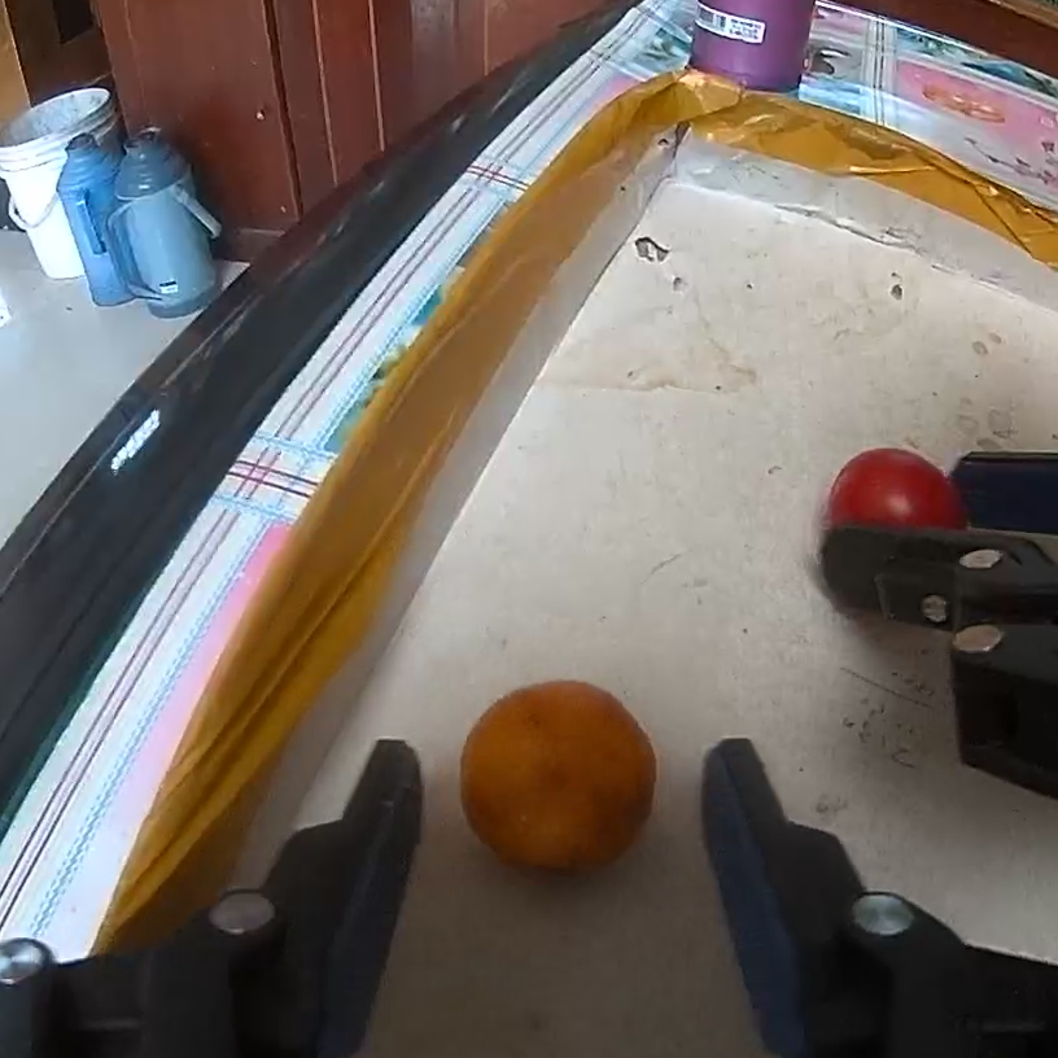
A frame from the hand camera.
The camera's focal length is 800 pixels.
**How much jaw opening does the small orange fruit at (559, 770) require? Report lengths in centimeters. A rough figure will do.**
3 centimeters

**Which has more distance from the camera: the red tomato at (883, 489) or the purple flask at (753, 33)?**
the purple flask

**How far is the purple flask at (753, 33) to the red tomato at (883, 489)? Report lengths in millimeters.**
307 millimeters

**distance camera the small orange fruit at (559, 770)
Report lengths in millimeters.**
112 millimeters

